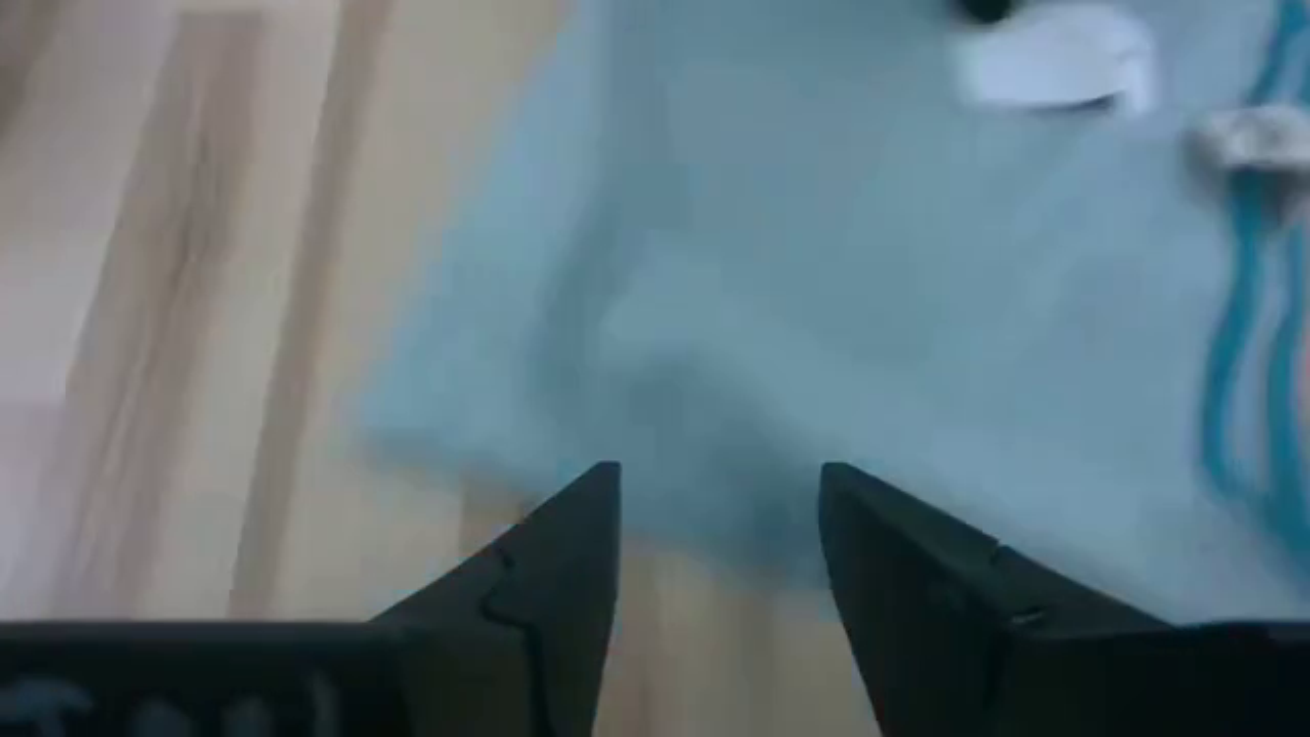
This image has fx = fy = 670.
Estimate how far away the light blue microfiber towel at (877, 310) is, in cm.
15.3
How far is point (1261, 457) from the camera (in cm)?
14.0
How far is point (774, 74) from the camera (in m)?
0.173
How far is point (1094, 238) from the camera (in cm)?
15.8
